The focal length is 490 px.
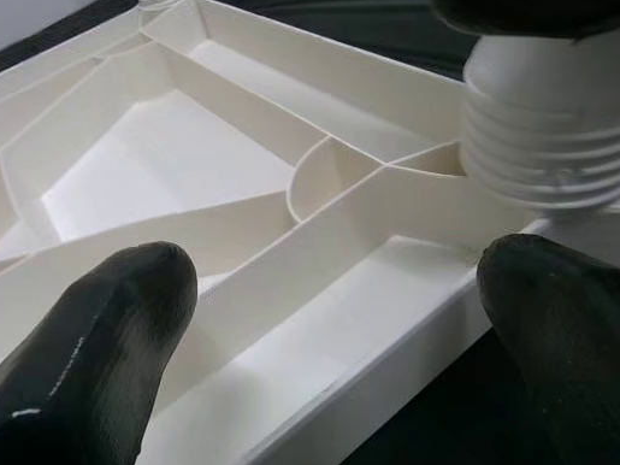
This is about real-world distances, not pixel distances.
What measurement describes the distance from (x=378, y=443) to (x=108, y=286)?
82 mm

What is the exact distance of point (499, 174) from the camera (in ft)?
0.376

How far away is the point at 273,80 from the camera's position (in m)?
0.288

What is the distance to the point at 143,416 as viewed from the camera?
0.076 meters

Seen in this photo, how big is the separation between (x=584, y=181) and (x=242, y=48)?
26.2cm

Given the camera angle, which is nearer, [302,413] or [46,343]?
[46,343]

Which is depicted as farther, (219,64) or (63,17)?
(63,17)

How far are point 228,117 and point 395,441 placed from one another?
0.639 feet

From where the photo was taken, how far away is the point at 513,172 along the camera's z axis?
111mm

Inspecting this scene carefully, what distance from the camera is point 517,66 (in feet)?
0.325

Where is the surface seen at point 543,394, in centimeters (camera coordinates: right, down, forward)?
(3.6, 2.5, 7.7)

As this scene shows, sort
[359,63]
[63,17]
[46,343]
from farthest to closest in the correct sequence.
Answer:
[63,17]
[359,63]
[46,343]

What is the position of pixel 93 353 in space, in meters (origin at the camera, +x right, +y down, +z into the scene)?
(-0.027, 0.015, 0.060)

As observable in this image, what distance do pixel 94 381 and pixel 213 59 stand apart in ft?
1.017

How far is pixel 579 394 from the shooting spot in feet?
0.227

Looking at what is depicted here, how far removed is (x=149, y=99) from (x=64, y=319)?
0.277 meters

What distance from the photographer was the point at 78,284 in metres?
0.071

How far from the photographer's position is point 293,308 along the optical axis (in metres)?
0.158

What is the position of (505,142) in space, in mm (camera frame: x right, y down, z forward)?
(43, -20, 109)

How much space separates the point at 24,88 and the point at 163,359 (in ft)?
0.892

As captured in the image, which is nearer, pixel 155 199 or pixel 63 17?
pixel 155 199

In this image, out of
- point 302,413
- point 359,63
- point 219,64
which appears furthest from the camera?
point 219,64

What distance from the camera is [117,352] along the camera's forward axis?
65 millimetres
